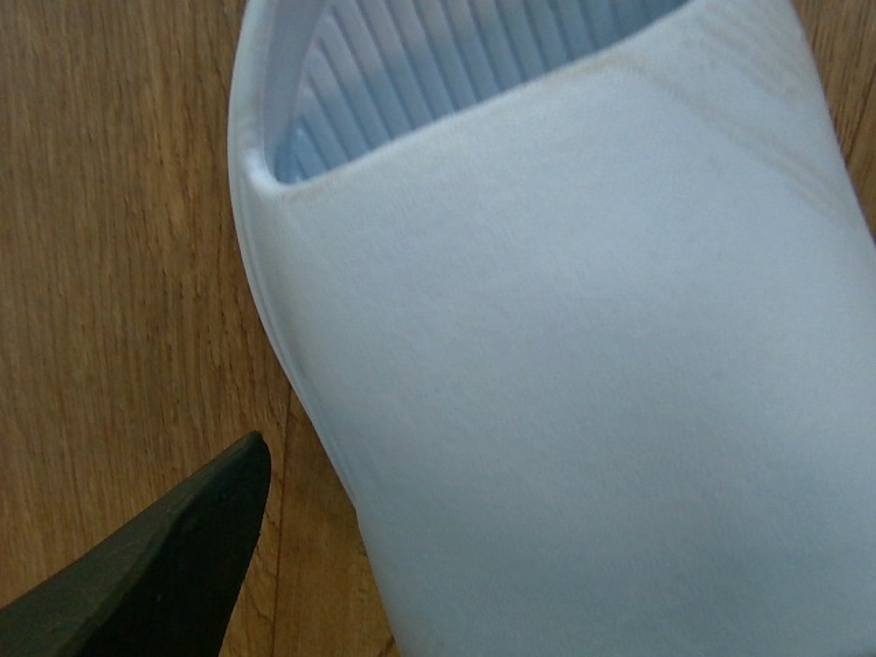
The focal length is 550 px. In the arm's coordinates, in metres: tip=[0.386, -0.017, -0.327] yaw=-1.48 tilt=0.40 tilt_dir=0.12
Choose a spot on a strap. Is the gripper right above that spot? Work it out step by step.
Strap: at (575, 385)
Where the gripper would land: (484, 451)
Offset right in the picture ~ 0.007 m
Offset up in the picture ~ 0.019 m
Picture right, in the arm's axes = (cos(yaw), sin(yaw)) = (cos(-1.48), sin(-1.48)) = (0.091, -0.996)
Picture up, in the arm's axes = (-sin(yaw), cos(yaw)) = (0.996, 0.091)
Move = offset right * picture right + offset up * picture up = 0.007 * (0.091, -0.996) + 0.019 * (0.996, 0.091) = (0.020, -0.005) m
Goal = tip + move = (0.386, -0.017) + (0.020, -0.005) = (0.406, -0.022) m
Length of the move = sqrt(0.020**2 + (-0.005)**2) = 0.021 m
Lined up (within 0.02 m)? 0.021 >= 0.02, so no
